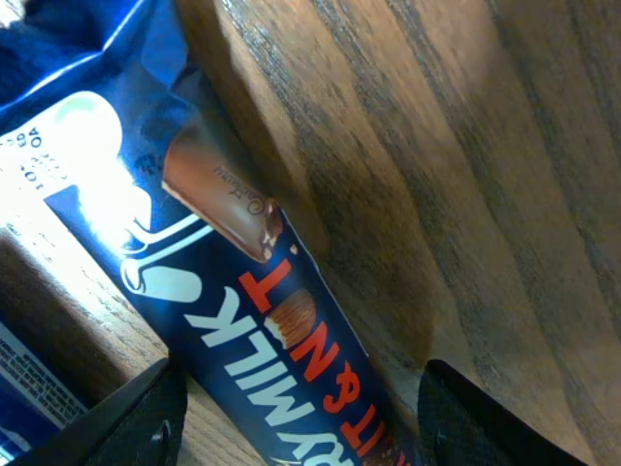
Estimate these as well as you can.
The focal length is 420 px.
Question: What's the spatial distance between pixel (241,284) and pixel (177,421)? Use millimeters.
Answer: Approx. 48 mm.

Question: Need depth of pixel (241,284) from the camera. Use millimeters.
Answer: Approx. 63 mm.

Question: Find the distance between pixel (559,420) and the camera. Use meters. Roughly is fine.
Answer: Approx. 0.11 m.

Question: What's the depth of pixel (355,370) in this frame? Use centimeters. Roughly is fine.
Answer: Approx. 8 cm.

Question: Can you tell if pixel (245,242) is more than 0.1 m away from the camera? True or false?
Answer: False.

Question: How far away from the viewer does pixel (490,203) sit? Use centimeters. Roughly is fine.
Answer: Approx. 8 cm.

